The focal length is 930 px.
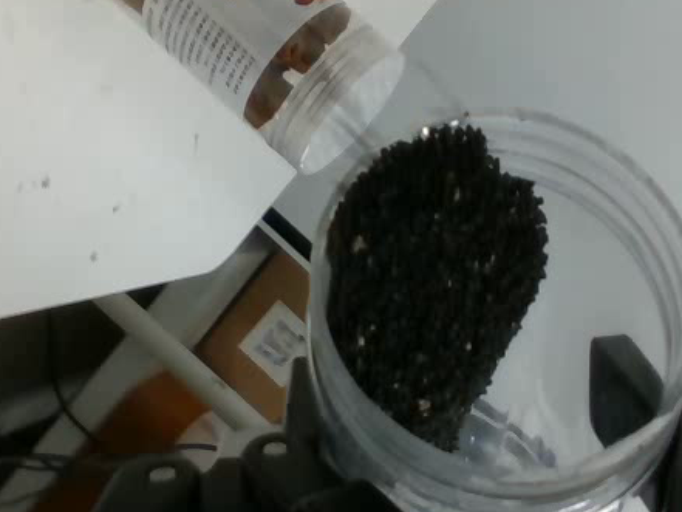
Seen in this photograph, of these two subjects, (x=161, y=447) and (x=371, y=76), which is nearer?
(x=371, y=76)

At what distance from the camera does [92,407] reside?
53.02 inches

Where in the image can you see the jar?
[504,319]

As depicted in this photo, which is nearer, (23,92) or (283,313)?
(23,92)

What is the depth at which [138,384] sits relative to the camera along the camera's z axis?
4.435ft

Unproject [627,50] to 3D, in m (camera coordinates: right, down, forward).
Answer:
(0.267, -0.192, 0.895)

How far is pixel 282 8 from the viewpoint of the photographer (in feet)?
1.182

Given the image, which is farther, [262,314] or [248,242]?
[262,314]

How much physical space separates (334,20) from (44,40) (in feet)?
0.413

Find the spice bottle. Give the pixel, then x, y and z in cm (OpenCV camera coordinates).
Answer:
(249,27), at (-3.5, -8.8, 36.0)

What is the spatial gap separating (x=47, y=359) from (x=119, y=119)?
1180mm

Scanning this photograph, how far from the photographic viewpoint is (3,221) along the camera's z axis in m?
0.479

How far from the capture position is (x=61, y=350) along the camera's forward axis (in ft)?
4.789

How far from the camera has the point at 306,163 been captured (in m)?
0.381

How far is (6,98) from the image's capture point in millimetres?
402

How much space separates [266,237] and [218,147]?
2.395 ft

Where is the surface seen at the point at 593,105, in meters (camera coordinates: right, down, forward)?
(0.252, -0.150, 0.953)

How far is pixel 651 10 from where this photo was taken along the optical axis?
0.860m

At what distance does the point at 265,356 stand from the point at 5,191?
1.011 metres
